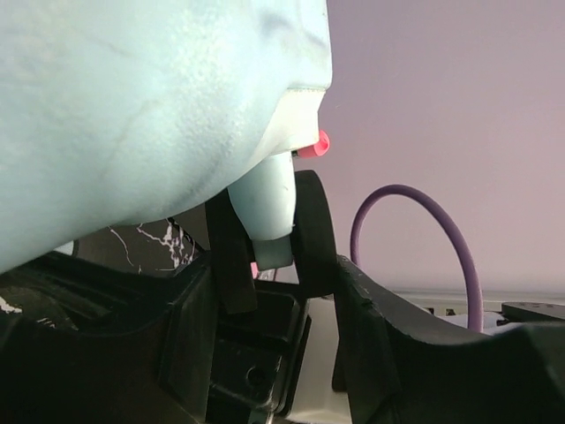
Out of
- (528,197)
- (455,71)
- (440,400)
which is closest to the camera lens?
(440,400)

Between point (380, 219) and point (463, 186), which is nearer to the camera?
point (463, 186)

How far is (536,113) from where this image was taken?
1.634 feet

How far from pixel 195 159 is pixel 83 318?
123 mm

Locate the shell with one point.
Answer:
[132, 106]

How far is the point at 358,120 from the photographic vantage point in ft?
1.942

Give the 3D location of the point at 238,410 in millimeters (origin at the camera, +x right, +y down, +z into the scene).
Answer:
(-21, 91, 159)

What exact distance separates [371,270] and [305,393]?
0.573m

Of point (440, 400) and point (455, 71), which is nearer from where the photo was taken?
point (440, 400)

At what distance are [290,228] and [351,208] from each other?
1.912 ft

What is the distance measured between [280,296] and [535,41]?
523 mm

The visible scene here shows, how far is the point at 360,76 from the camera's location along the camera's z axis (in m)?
0.550

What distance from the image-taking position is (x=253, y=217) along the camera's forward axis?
118 millimetres

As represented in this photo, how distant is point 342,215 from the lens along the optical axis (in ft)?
2.318

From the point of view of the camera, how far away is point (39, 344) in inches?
1.35

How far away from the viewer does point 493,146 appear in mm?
541

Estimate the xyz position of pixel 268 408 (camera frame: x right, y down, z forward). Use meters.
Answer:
(-0.006, 0.081, 0.142)

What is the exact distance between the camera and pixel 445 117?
0.543 m
